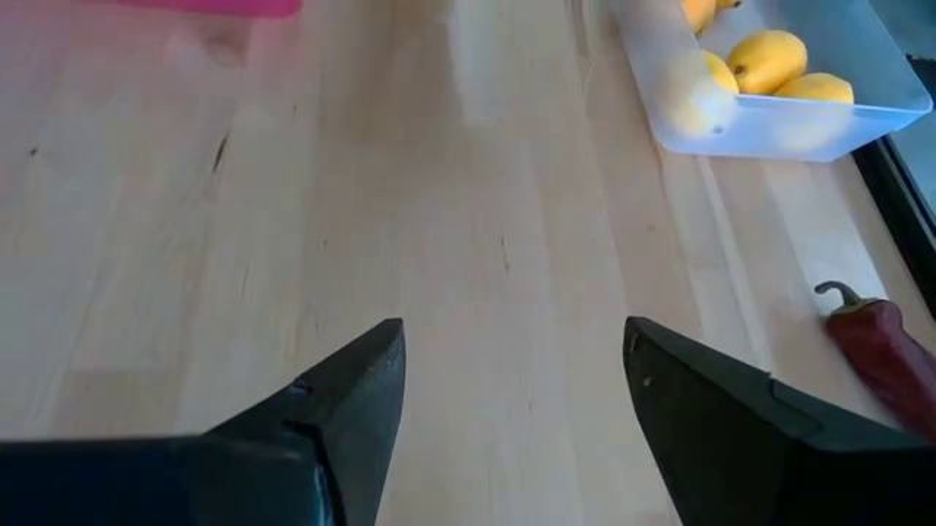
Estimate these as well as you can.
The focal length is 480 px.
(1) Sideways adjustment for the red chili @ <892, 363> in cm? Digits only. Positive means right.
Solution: 24.0
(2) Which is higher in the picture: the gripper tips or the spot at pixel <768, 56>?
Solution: the spot at pixel <768, 56>
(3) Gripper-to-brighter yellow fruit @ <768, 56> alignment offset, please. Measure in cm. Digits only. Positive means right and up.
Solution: [21.4, 7.5]
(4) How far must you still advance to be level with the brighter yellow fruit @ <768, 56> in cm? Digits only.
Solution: 28.7
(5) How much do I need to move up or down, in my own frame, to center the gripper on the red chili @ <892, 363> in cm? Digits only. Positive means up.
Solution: -9.8
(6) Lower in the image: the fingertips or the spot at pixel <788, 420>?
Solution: the spot at pixel <788, 420>
